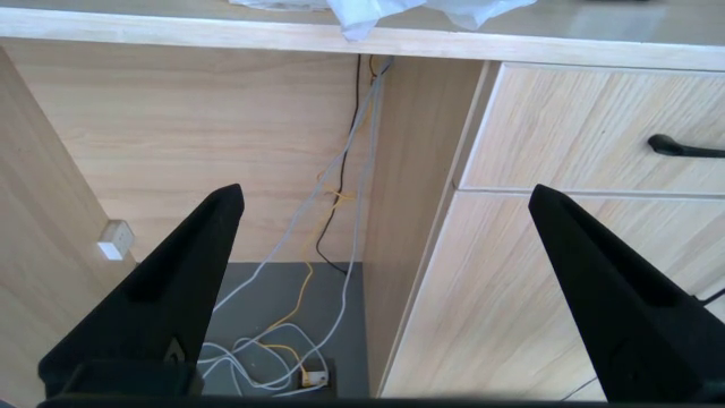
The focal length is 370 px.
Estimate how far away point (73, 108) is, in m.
0.743
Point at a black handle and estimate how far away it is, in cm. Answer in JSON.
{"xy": [663, 143], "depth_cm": 32.3}
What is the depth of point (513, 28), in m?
0.267
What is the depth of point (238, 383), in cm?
94.4
